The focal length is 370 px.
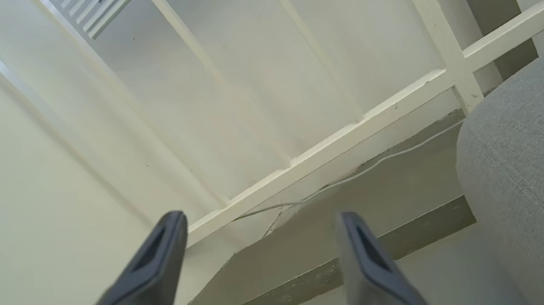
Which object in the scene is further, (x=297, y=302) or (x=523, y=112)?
(x=297, y=302)

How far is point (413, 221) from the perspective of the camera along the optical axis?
0.728m

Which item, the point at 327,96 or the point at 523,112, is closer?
the point at 523,112

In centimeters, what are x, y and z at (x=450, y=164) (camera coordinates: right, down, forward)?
(37.4, 2.8, 79.8)

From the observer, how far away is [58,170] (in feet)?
2.858

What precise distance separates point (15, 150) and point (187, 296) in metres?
0.582

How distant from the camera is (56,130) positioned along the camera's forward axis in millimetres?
859

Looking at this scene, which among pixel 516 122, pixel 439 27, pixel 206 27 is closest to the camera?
pixel 516 122

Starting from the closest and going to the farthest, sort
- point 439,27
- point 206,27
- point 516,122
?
point 516,122, point 439,27, point 206,27

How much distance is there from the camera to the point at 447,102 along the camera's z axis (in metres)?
0.957

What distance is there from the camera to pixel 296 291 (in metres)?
0.817

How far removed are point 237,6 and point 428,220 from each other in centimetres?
66.6

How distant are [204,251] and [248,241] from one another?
144mm

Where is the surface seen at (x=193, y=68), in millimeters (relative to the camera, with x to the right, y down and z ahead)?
(-213, -224, 1011)

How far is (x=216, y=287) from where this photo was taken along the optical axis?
996 mm

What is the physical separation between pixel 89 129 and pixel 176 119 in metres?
0.244

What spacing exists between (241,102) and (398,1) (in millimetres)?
448

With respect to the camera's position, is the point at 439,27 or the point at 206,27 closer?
the point at 439,27

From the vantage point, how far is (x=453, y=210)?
71.2 cm

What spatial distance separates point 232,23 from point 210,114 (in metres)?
0.247

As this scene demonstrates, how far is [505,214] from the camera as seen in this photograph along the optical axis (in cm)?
34.7

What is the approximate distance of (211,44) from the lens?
0.987 meters

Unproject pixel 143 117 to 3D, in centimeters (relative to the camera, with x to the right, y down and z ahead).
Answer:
(-28.7, -7.7, 81.7)
